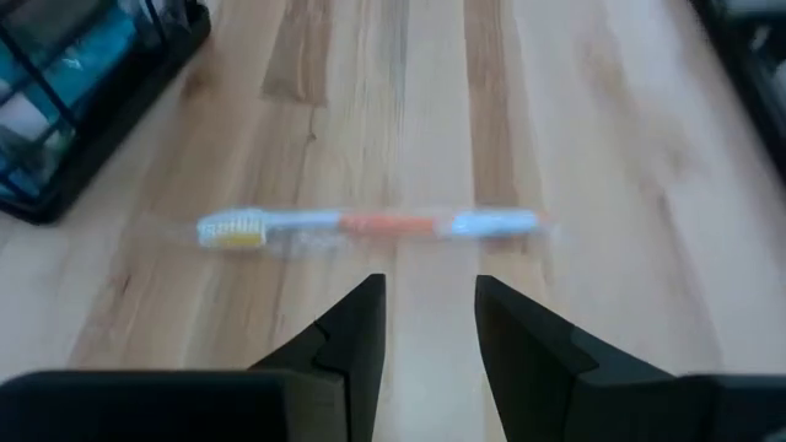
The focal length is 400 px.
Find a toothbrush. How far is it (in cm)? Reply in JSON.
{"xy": [233, 228], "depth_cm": 19.3}
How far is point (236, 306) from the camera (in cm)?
18.0
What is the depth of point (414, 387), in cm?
17.7
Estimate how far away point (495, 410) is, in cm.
17.8
